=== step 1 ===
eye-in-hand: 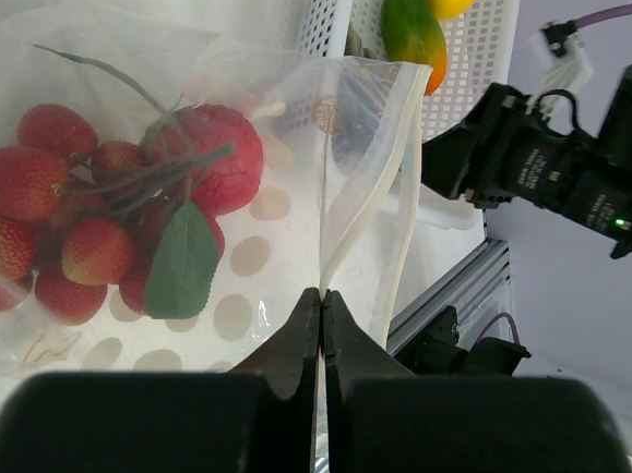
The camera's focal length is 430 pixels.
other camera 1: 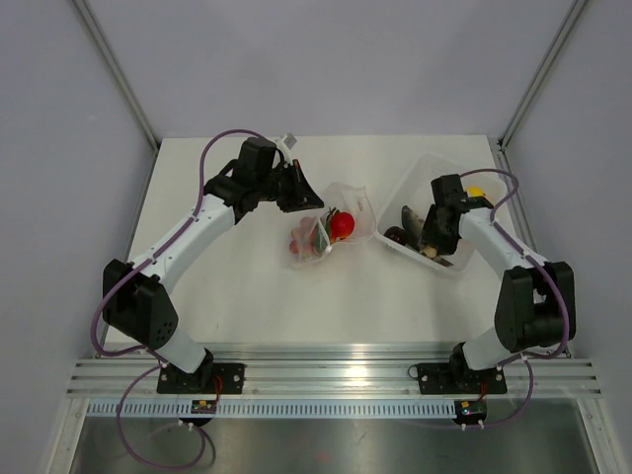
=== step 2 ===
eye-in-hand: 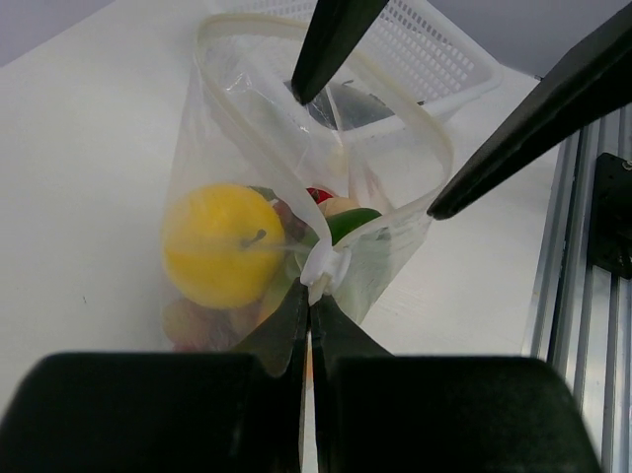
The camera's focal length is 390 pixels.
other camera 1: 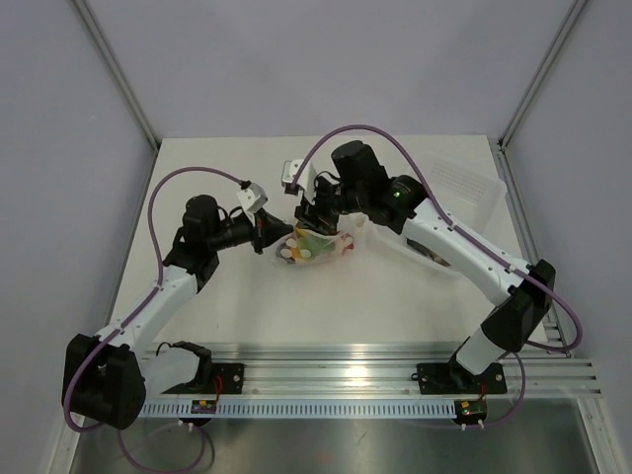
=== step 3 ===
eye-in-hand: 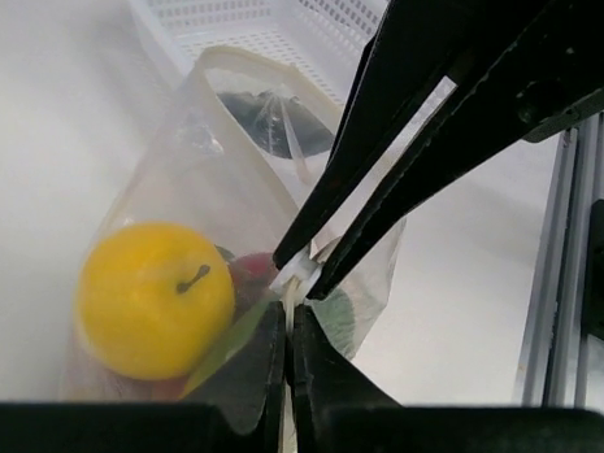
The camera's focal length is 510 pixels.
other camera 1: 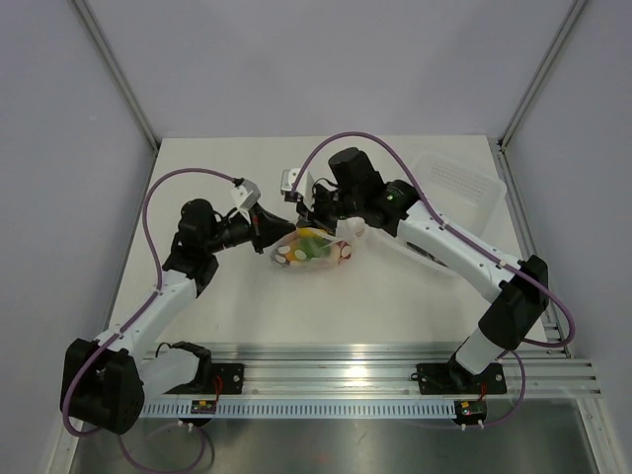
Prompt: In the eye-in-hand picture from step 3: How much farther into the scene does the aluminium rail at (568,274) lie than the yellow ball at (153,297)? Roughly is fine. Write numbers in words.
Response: twenty-nine centimetres

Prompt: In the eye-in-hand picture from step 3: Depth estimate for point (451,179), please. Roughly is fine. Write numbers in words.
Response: twelve centimetres

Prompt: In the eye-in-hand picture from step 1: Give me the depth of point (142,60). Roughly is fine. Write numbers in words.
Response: thirty-two centimetres

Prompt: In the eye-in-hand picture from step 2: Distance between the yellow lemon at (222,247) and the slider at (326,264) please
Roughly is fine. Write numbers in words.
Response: twelve centimetres

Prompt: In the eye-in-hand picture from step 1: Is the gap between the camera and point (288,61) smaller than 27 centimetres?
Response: no

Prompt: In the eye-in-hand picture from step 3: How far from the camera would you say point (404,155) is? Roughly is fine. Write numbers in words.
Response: twelve centimetres

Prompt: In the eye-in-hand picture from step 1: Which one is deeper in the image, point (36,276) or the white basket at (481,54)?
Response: the white basket at (481,54)

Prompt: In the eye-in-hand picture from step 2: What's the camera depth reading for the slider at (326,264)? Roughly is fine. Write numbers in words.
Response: twelve centimetres

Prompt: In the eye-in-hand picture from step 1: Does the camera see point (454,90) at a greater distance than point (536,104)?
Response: yes

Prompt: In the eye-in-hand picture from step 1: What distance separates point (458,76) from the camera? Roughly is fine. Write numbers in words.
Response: fifty-one centimetres

